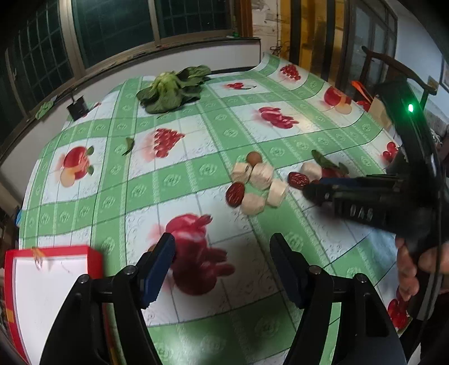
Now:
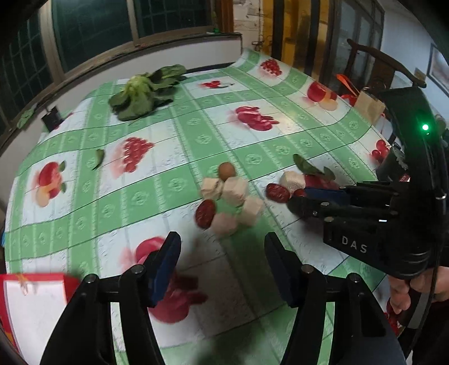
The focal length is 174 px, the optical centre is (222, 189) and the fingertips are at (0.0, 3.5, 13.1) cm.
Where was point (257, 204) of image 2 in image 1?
[282, 186]
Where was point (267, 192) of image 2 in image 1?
[289, 180]
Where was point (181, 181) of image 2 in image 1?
[212, 166]
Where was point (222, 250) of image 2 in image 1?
[249, 226]
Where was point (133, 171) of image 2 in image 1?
[165, 157]
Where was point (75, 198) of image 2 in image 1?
[103, 180]
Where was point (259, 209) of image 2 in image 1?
[284, 190]
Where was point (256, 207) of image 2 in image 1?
[281, 188]
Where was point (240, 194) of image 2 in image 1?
[268, 177]
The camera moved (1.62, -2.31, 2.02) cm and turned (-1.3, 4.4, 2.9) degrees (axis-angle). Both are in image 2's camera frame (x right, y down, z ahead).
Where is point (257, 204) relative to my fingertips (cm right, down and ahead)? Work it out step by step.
In image 1: (282, 186)
Lens distortion: small
Without the rotation = (282, 186) rotated by (1.3, -4.4, -2.9) degrees = (267, 180)
Shift in y = 180 − 204 = -24 px
Pixels from centre = 180 − 189 = -9 px
Depth = (focal length × move down − pixels from centre × move ahead) ÷ shift = (174 × (-2.31) − (-9) × 2.02) ÷ (-24) = (-401.94 − (-18.18)) ÷ (-24) = -383.76 ÷ (-24) = 16.0 cm
Right of the camera = (x − centre x) × depth ÷ focal length = (257 − 222) × 16.0 ÷ 174 = 3.2 cm
Down from the camera = (y − centre y) × depth ÷ focal length = (204 − 189) × 16.0 ÷ 174 = 1.4 cm
Offset = (right, down, depth) − fingertips = (3.2, 1.4, 16.0) − (0.0, 3.5, 13.1) = (3.2, -2.1, 2.9) cm
Between the fingers? no
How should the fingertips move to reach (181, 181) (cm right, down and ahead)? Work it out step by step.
In image 1: (212, 166)
Lens distortion: small
Without the rotation = (212, 166) rotated by (1.3, -4.4, -2.9) degrees = (197, 163)
Shift in y = 163 − 181 = -18 px
Pixels from centre = 163 − 189 = -26 px
Depth = (focal length × move down − pixels from centre × move ahead) ÷ shift = (174 × (-2.31) − (-26) × 2.02) ÷ (-18) = (-401.94 − (-52.52)) ÷ (-18) = -349.42 ÷ (-18) = 19.4 cm
Right of the camera ≈ -4.7 cm
Down from the camera ≈ -1.0 cm
Offset = (right, down, depth) − fingertips = (-4.7, -1.0, 19.4) − (0.0, 3.5, 13.1) = (-4.7, -4.5, 6.3) cm
Between the fingers? no
